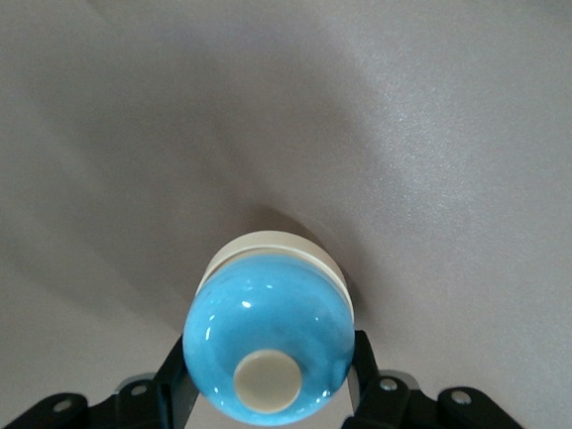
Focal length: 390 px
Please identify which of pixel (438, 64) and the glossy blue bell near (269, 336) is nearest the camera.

The glossy blue bell near (269, 336) is closest.

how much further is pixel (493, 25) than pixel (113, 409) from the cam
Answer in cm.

Looks like 2.1 centimeters.

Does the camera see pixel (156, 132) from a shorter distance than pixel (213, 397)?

no

